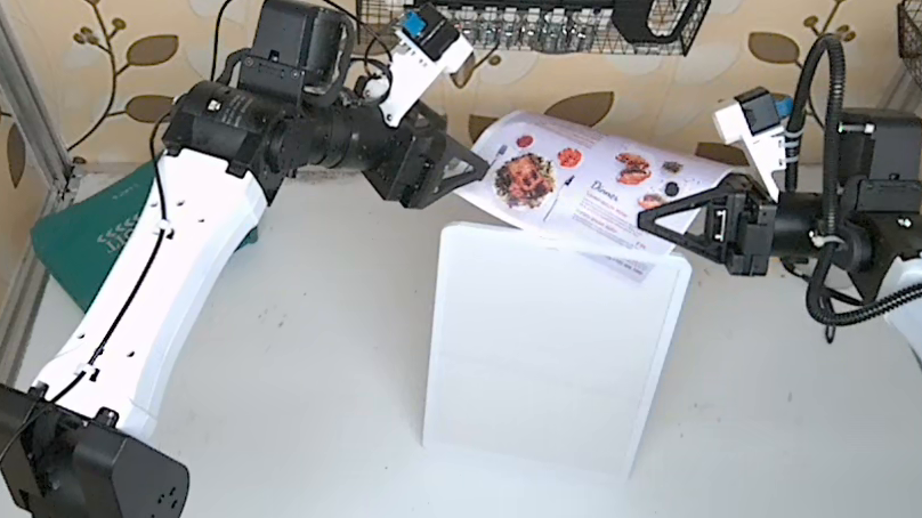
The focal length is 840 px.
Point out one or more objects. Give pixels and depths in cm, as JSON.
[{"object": "white narrow menu rack", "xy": [510, 320], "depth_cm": 78.1}]
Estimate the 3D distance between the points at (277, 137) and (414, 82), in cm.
15.0
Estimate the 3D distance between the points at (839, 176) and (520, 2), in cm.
36.2
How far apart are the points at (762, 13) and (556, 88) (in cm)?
27.4
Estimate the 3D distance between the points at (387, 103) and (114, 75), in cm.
62.2
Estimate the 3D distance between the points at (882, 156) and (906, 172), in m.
0.023
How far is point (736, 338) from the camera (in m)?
1.044
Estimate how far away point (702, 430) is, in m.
0.986
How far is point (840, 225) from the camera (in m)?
0.649
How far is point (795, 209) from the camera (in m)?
0.698
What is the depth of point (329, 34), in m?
0.613
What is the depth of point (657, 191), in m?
0.735
